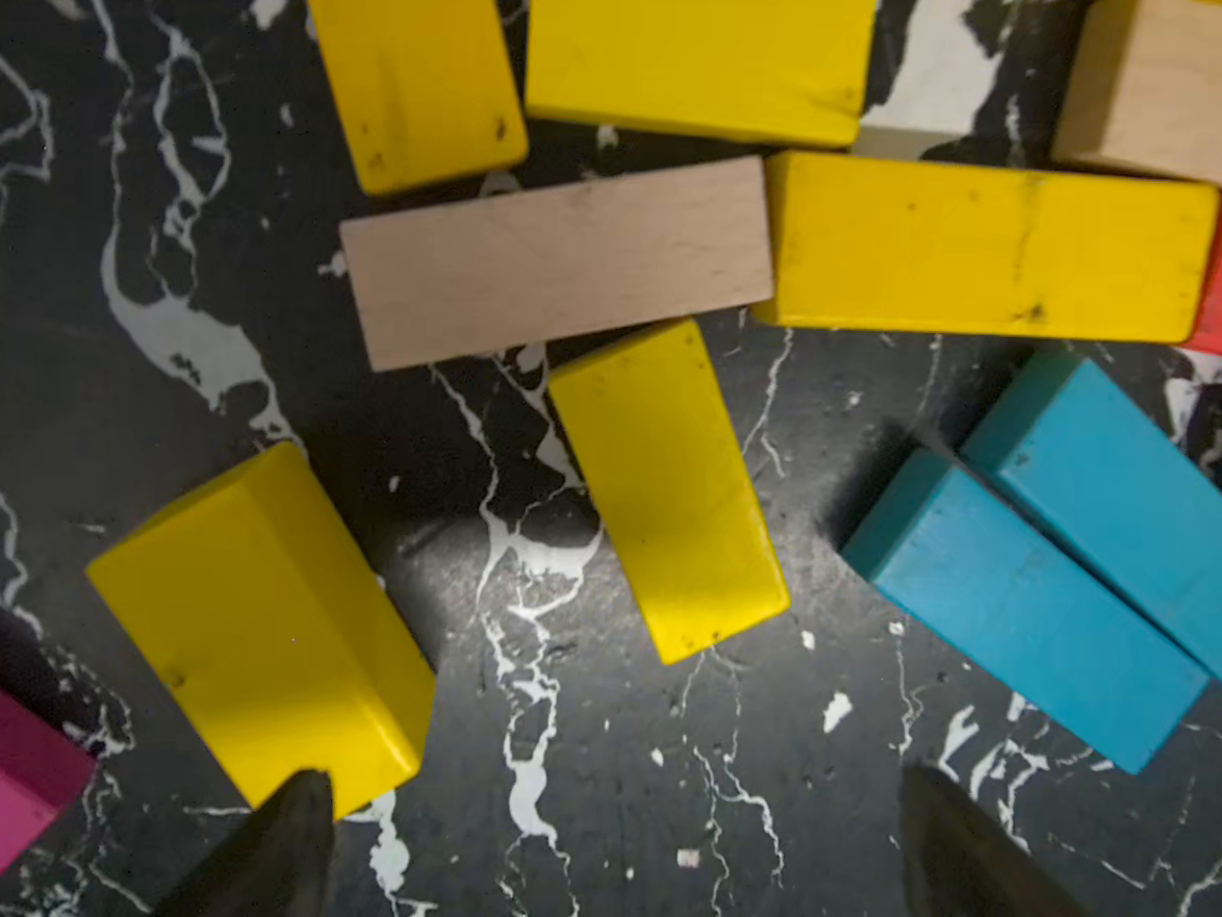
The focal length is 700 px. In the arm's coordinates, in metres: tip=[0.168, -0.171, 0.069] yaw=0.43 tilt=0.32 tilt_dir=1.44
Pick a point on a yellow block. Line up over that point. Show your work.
Yellow block: at (638, 403)
Spot straight below the gripper: (574, 602)
Error right in the picture ≈ 0.011 m
Error up in the picture ≈ 0.043 m
Picture right, in the arm's axes = (cos(yaw), sin(yaw)) = (cos(0.43), sin(0.43)) = (0.909, 0.417)
Picture up, in the arm's axes = (-sin(yaw), cos(yaw)) = (-0.417, 0.909)
Move = error right · picture right + error up · picture up = 0.011 · (0.909, 0.417) + 0.043 · (-0.417, 0.909) = (-0.008, 0.044) m
Target = tip + move = (0.168, -0.171) + (-0.008, 0.044) = (0.160, -0.127) m
Length of the move = √((-0.008)² + 0.044²) = 0.045 m
Lined up before the move (within 0.02 m)? 0.045 ≥ 0.02, so no
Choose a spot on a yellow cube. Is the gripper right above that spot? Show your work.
Yellow cube: at (701, 29)
Spot straight below the gripper: (574, 602)
Error right in the picture ≈ 0.022 m
Error up in the picture ≈ 0.105 m
Picture right, in the arm's axes = (cos(yaw), sin(yaw)) = (cos(0.43), sin(0.43)) = (0.909, 0.417)
Picture up, in the arm's axes = (-sin(yaw), cos(yaw)) = (-0.417, 0.909)
Move = error right · picture right + error up · picture up = 0.022 · (0.909, 0.417) + 0.105 · (-0.417, 0.909) = (-0.024, 0.105) m
Target = tip + move = (0.168, -0.171) + (-0.024, 0.105) = (0.144, -0.066) m
Length of the move = √((-0.024)² + 0.105²) = 0.108 m
Lined up (within 0.02 m)? 0.108 ≥ 0.02, so no
